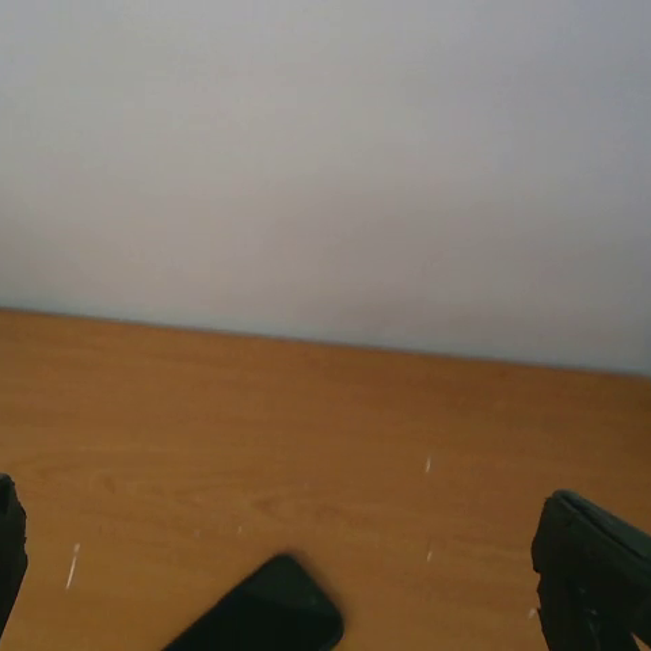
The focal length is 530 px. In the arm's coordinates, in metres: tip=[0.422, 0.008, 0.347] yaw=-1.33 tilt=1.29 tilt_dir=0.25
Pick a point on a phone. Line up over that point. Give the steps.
Phone: at (277, 610)
Going straight down, the gripper lands: below the picture
Offset right in the picture ≈ -0.024 m
Offset up in the picture ≈ 0.088 m
Picture right, in the arm's axes = (cos(yaw), sin(yaw)) = (cos(-1.33), sin(-1.33)) = (0.238, -0.971)
Picture up, in the arm's axes = (-sin(yaw), cos(yaw)) = (0.971, 0.238)
Move = offset right * picture right + offset up * picture up = -0.024 * (0.238, -0.971) + 0.088 * (0.971, 0.238) = (0.080, 0.044) m
New position = tip + move = (0.422, 0.008) + (0.080, 0.044) = (0.502, 0.052) m
Distance to move = sqrt(0.080^2 + 0.044^2) = 0.091 m
Lined up already (within 0.02 m)? 0.091 >= 0.02, so no
